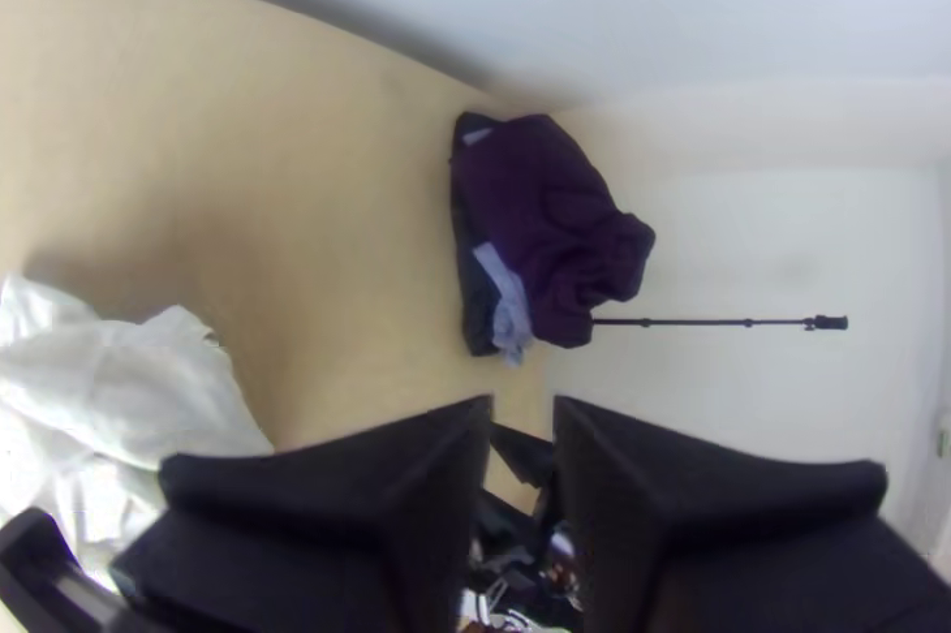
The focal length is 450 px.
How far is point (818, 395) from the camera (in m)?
1.365
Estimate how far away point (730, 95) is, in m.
0.829
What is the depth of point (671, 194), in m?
1.680
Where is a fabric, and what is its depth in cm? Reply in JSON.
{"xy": [572, 242], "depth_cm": 51.6}
